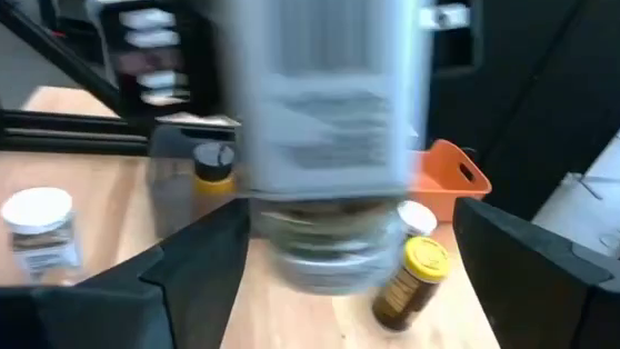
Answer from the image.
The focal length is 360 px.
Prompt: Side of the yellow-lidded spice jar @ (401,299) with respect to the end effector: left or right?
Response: Right

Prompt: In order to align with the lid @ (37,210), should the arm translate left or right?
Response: Left

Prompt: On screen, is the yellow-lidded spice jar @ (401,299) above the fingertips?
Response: No

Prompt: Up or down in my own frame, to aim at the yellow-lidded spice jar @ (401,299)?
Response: Down

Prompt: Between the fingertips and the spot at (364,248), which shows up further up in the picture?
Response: The fingertips

